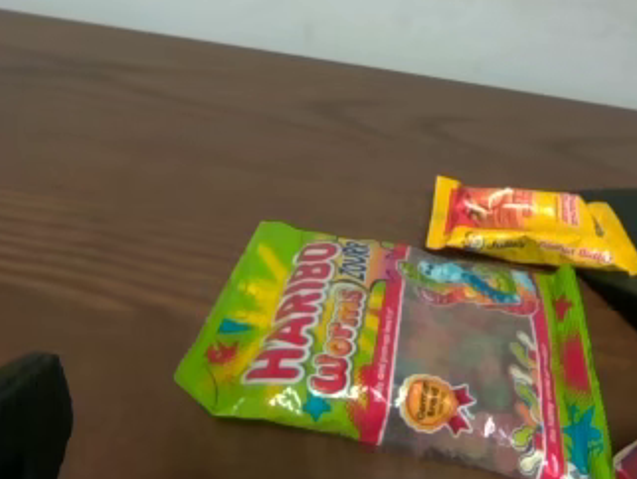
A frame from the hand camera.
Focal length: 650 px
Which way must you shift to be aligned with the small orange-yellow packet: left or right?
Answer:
Right.
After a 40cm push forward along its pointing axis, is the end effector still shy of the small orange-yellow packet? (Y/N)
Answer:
N.
